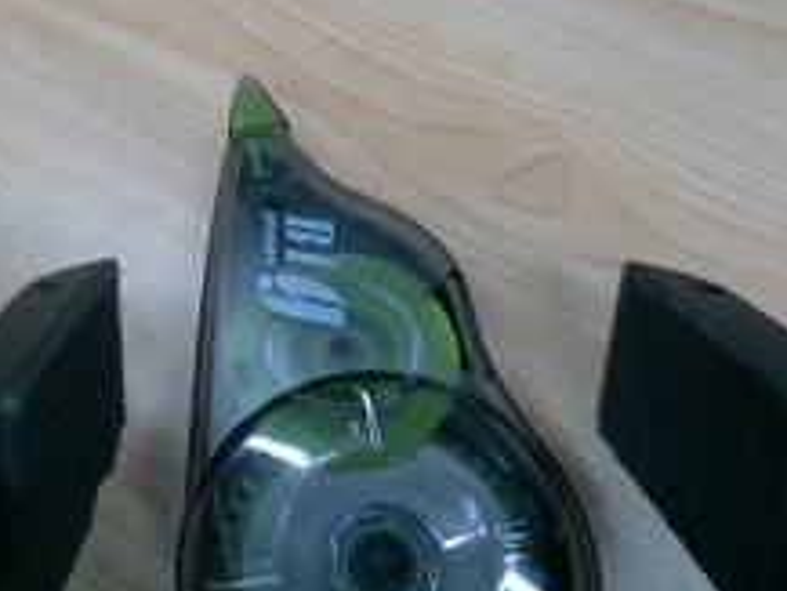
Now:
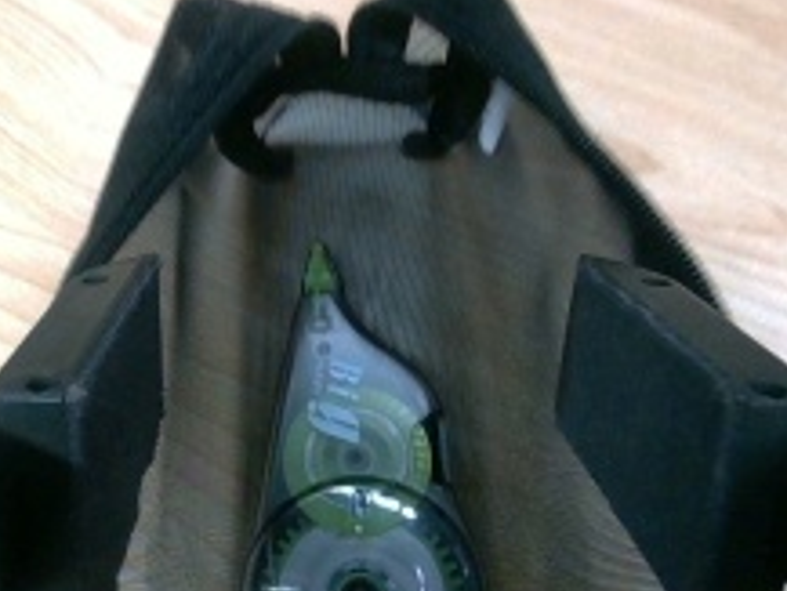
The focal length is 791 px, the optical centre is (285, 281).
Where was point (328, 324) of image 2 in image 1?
moved
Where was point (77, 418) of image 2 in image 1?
on the gripper
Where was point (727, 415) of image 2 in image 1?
on the gripper
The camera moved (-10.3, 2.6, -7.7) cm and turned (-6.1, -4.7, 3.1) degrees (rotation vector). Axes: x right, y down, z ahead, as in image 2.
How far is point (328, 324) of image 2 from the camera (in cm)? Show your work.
In image 1: it moved, so can't triangulate
Depth by eye ≈ 18.0 cm
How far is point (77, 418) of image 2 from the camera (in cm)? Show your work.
In image 1: it moves with the camera, so can't triangulate
Depth by eye ≈ 7.1 cm
